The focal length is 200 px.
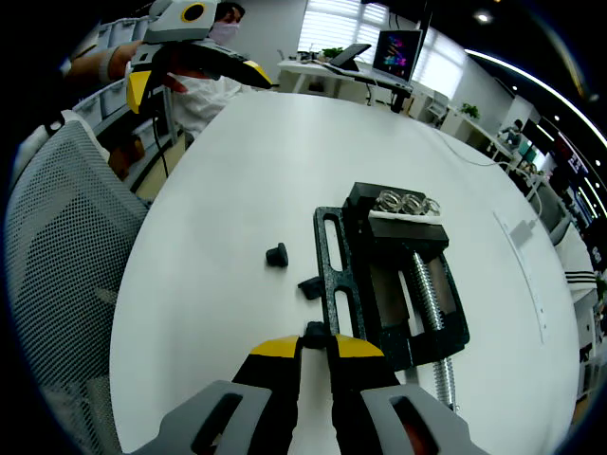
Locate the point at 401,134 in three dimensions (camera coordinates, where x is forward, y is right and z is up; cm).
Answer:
(41.2, 21.8, 26.3)

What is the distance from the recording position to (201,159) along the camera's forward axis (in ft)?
0.749

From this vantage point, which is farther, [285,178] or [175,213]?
[285,178]

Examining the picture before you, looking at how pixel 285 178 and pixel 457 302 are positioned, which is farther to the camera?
pixel 285 178

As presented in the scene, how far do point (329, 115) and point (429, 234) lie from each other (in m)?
0.375

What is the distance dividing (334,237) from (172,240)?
0.500 ft

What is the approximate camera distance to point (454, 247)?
208 mm

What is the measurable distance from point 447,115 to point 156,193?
446.7 centimetres

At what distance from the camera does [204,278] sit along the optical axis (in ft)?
0.459

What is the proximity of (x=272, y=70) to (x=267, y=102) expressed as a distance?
387.9 centimetres

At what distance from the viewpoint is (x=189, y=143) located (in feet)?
2.590

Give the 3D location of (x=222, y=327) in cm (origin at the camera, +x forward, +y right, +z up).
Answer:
(12.2, -6.4, -6.1)

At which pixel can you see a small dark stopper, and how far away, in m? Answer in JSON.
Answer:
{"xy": [316, 329], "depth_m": 0.122}

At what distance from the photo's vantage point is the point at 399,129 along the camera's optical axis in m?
0.431

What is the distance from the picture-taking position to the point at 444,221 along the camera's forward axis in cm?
23.4

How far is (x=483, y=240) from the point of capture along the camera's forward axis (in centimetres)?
23.3

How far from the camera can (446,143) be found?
0.488 metres
